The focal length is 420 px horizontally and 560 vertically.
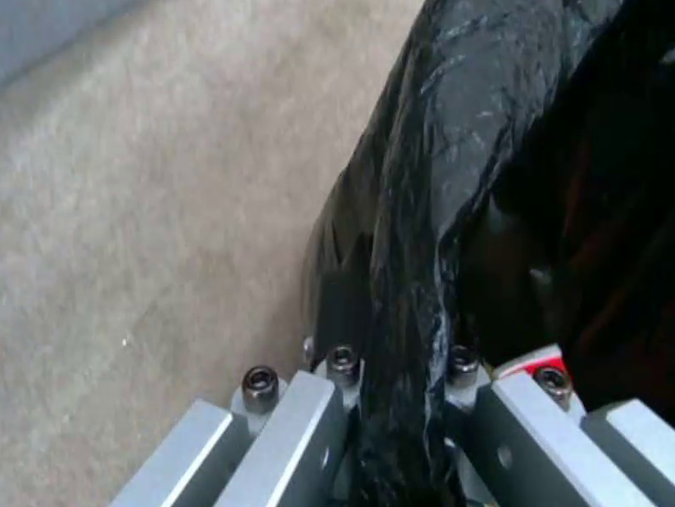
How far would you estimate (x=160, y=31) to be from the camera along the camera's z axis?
1.286 feet

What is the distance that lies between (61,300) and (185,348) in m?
0.093

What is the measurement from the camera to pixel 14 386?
28.7 centimetres

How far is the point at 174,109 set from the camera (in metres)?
0.375

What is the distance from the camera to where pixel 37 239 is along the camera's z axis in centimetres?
31.6

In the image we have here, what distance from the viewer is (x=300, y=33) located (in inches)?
17.21

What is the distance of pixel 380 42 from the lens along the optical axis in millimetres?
465

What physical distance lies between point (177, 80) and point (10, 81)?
0.128 meters

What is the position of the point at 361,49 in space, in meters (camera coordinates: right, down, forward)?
(0.027, -0.167, 0.454)

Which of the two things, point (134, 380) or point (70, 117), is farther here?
point (70, 117)

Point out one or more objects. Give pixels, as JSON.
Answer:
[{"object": "black liner", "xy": [442, 156]}]

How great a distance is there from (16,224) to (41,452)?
0.424 feet

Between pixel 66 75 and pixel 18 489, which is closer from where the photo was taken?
pixel 18 489

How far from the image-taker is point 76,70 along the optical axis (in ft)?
1.181

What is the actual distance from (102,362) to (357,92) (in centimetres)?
30.1

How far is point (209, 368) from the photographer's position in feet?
1.063

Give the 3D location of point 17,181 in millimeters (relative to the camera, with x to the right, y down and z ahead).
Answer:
(-249, -42, 323)

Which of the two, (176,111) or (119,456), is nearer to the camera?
(119,456)
